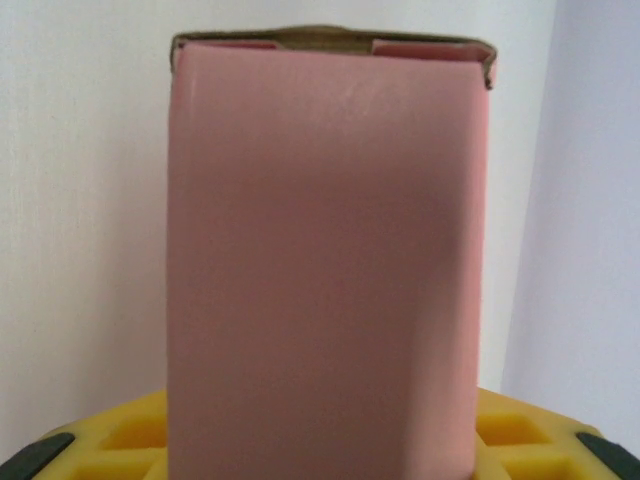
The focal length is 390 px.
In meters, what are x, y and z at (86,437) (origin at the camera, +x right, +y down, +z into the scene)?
(-0.038, 0.032, 0.063)

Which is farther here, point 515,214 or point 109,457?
point 515,214

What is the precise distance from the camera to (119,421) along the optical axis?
69 millimetres

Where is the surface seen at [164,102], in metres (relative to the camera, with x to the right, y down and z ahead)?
(-0.049, -0.043, 0.121)

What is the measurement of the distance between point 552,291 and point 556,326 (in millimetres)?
42

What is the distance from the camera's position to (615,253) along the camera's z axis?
41.7cm

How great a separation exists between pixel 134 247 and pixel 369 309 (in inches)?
3.73

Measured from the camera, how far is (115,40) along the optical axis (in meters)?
0.11

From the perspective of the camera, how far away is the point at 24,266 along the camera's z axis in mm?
100

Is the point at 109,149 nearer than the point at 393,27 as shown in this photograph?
Yes

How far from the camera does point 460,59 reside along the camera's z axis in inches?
2.03

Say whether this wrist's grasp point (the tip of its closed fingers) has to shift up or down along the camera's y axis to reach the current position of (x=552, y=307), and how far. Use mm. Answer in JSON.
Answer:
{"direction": "down", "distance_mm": 45}

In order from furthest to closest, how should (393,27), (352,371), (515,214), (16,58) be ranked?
(515,214) → (393,27) → (16,58) → (352,371)

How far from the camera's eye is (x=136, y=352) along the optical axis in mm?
126

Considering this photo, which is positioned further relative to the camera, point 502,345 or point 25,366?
point 502,345

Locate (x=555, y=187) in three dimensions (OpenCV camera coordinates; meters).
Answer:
(0.275, -0.061, 0.455)

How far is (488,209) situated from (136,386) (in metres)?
0.31

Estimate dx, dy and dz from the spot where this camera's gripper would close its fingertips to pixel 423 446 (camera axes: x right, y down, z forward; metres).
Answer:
(0.013, -0.008, -0.041)

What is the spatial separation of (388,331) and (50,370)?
10.5 centimetres

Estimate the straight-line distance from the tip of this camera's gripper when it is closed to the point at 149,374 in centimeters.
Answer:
7.1

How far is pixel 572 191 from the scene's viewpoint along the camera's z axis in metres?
0.44

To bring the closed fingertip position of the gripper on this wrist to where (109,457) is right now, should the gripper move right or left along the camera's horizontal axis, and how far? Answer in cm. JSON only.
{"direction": "left", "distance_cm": 3.3}

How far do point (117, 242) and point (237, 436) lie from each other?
86 mm

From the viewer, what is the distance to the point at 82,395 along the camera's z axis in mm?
116

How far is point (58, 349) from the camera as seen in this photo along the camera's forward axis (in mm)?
109

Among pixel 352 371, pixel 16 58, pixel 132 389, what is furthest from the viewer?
pixel 132 389

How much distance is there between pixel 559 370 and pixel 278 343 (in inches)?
20.34
